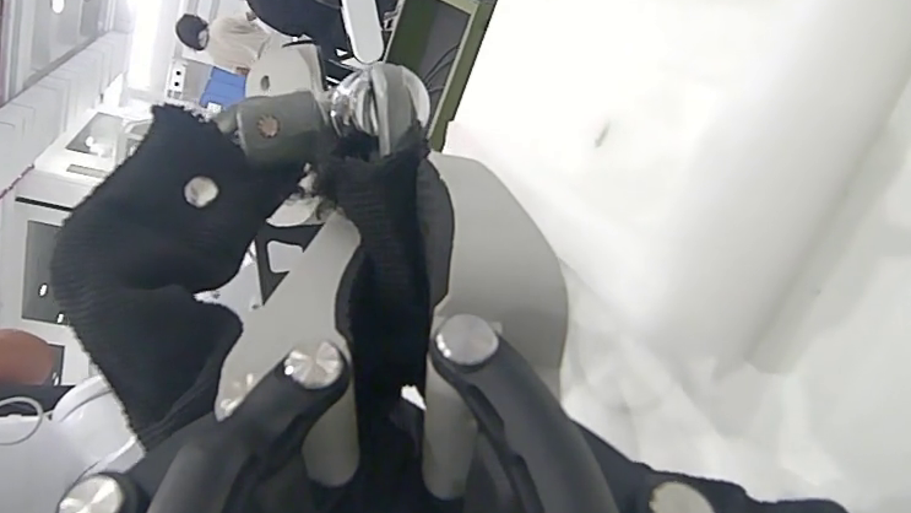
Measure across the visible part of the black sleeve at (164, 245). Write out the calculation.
Actual span ≈ 5.3 cm
Edges: (110, 384), (211, 126)
Span in pixels = √((211 - 110)² + (384 - 126)²) = 277 px
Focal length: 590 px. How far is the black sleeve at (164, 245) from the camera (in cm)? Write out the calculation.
Distance from the camera = focal length × actual span / span in pixels = 590 × 5.3 / 277 = 11.3 cm
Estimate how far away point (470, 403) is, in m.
0.085
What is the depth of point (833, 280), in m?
0.191
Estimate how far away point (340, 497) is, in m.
0.099
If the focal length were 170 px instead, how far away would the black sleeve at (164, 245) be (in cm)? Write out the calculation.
Distance from the camera = focal length × actual span / span in pixels = 170 × 5.3 / 277 = 3.3 cm
